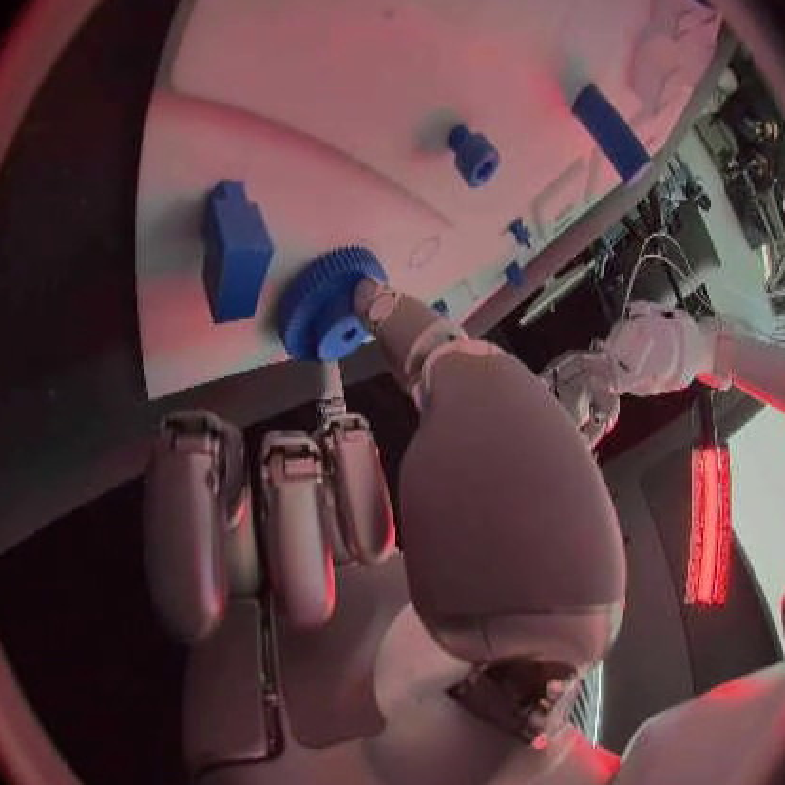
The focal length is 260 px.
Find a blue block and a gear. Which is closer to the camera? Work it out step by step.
Blue block: pixel (238, 248), depth: about 4.9 cm
Gear: pixel (329, 305), depth: about 11.2 cm
Comparison: 4.9 < 11.2
Closer: blue block
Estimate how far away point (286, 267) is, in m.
0.094
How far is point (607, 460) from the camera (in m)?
2.158
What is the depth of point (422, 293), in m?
0.212
